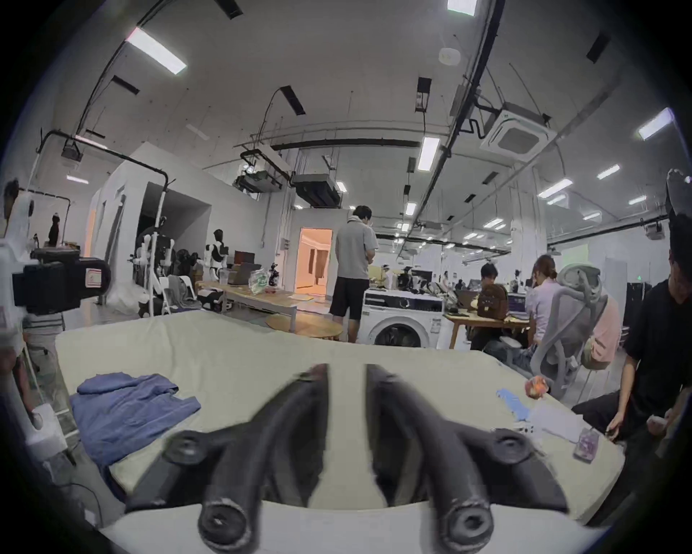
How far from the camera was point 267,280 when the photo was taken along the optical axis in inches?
57.63

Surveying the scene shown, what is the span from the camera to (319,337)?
1.651 metres

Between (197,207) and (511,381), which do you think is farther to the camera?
(197,207)

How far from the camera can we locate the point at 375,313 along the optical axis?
1431 mm

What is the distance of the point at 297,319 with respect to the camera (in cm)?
210.2

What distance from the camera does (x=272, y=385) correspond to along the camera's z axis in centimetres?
57.6

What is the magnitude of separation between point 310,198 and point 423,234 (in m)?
4.953

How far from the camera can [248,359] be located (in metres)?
0.718

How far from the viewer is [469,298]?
5.102ft

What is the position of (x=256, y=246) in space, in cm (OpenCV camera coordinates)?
(-280.3, -95.4, 599.2)

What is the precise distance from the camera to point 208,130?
4572 millimetres

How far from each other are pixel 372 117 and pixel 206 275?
5889 millimetres

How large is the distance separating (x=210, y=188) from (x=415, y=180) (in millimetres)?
7037

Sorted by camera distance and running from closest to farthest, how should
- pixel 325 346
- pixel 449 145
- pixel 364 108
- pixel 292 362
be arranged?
pixel 292 362 → pixel 325 346 → pixel 449 145 → pixel 364 108

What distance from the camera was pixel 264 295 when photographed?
4.718ft

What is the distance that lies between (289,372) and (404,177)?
812.4cm

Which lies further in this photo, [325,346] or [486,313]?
[486,313]

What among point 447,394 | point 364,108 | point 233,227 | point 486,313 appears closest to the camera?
point 447,394

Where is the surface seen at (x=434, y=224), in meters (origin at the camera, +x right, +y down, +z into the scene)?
(3.704, -2.194, 7.901)

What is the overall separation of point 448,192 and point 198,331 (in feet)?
31.191

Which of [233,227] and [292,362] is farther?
[233,227]

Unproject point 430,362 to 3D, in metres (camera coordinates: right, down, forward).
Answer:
(0.414, 0.417, 0.900)

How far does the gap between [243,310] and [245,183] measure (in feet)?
12.588
